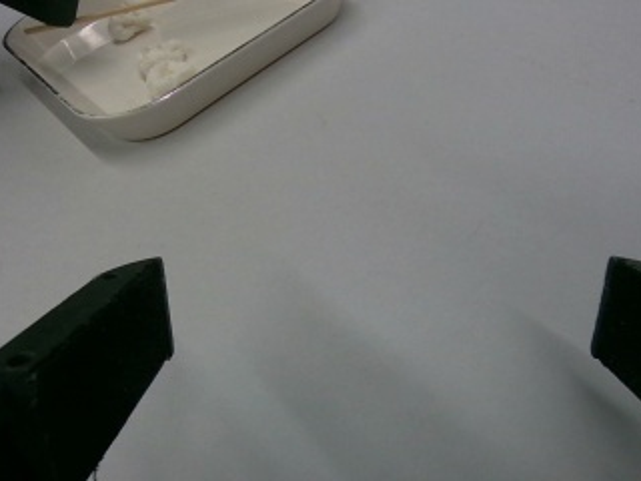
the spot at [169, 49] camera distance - 216 mm.
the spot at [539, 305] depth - 113 mm.
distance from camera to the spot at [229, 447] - 107 mm.
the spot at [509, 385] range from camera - 102 mm.
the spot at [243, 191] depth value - 160 mm.
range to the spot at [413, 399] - 105 mm.
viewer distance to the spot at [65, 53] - 255 mm.
